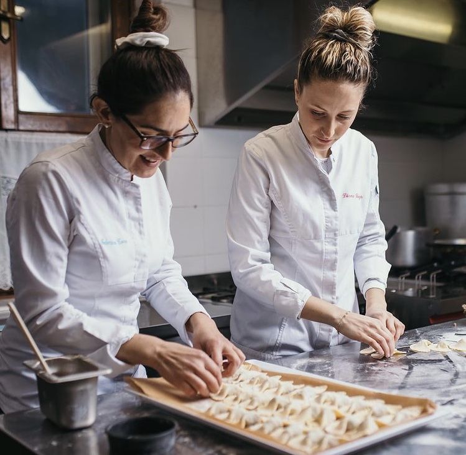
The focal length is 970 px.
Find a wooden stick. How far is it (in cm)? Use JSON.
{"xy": [28, 336], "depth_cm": 187.4}
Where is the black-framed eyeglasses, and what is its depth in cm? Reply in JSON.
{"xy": [162, 139], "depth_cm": 211.5}
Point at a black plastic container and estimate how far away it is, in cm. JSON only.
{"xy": [142, 436], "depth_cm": 176.9}
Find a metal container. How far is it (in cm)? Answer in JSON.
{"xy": [68, 390], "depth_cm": 187.7}
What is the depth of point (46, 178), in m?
2.12
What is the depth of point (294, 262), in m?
2.63
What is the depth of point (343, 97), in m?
2.48
